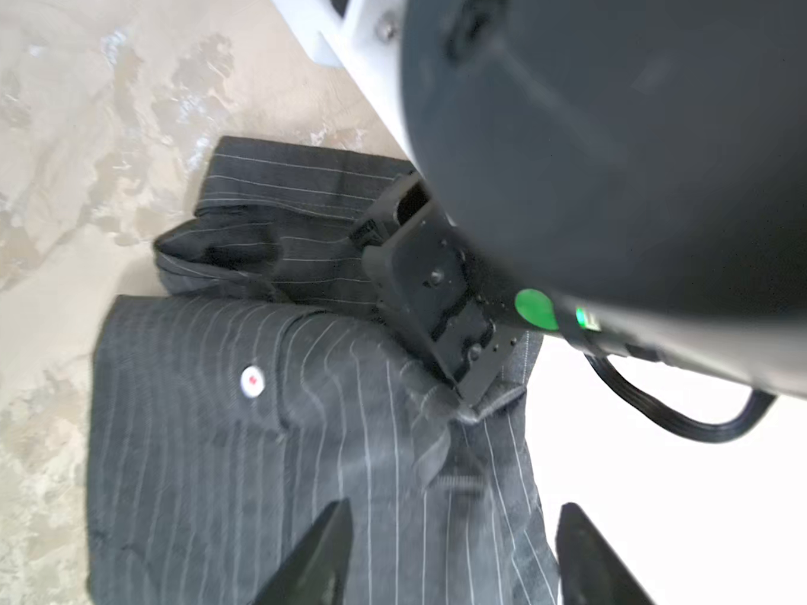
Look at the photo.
<question>Would a move to the left bring the gripper in line with the grey shirt at <215, 477>? Yes or no?</question>
<answer>Yes.</answer>
<question>How far must I push the gripper forward so the fingertips line up with the grey shirt at <215, 477> in mm?</question>
<answer>79</answer>
